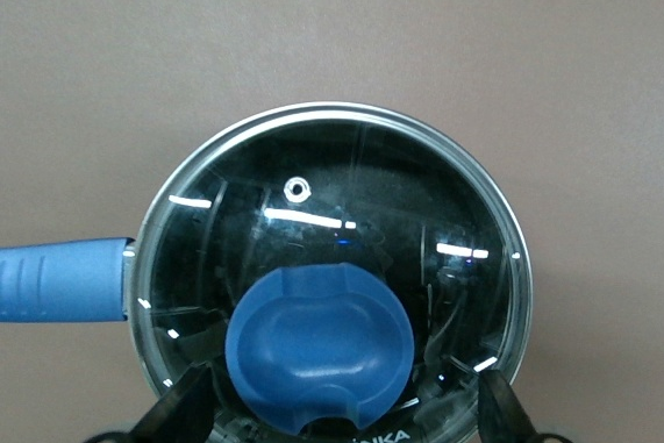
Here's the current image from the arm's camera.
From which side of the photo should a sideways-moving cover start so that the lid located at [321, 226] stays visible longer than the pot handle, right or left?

left

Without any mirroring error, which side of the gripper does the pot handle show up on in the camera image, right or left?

left

